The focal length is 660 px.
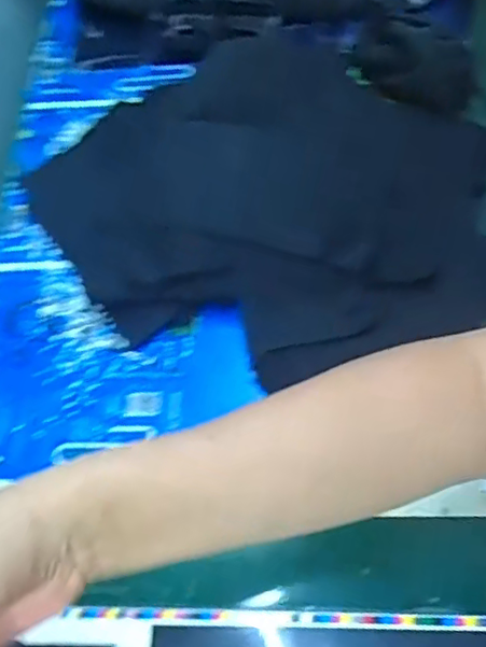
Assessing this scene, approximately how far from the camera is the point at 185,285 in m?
0.460

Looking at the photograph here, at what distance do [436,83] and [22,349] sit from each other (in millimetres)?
378

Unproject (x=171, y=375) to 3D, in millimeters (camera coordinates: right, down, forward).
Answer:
(-49, 37, 456)

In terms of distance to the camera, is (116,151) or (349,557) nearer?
(349,557)

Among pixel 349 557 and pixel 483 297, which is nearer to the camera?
pixel 349 557

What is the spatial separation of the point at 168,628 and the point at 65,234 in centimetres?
30.2

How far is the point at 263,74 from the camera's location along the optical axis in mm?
487

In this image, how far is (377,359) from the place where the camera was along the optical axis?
32.5cm

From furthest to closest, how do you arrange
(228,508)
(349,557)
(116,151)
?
(116,151), (349,557), (228,508)

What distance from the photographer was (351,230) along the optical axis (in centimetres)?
45.2

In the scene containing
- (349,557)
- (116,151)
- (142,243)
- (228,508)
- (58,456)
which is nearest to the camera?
(228,508)

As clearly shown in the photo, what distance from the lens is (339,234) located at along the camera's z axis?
45.1 centimetres

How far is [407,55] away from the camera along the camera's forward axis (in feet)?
1.785

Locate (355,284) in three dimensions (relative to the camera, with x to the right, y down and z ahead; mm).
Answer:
(74, -24, 445)

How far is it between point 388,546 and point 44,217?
0.357m

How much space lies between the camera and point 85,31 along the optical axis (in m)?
0.638

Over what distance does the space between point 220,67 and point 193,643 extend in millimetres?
386

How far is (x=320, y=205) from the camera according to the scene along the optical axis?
45.5 centimetres

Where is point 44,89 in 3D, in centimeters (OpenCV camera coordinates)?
(-17.7, -20.5, 60.7)

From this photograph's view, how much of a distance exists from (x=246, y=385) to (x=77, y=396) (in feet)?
0.385

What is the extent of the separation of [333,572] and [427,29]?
0.429 metres

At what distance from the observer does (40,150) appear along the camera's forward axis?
56.4cm
